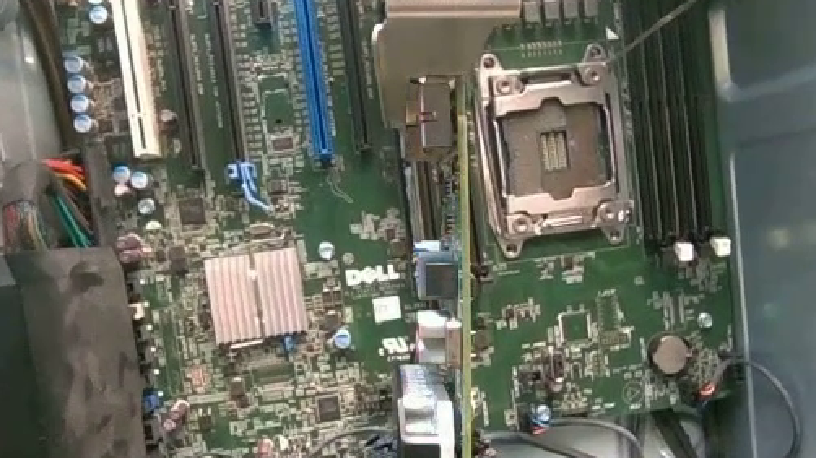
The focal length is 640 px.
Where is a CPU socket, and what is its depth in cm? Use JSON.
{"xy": [550, 135], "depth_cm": 32.5}
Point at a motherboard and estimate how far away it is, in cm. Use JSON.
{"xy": [286, 233], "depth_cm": 31.4}
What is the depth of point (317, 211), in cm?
31.6
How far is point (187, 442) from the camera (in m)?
0.316
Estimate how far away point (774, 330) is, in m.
0.316
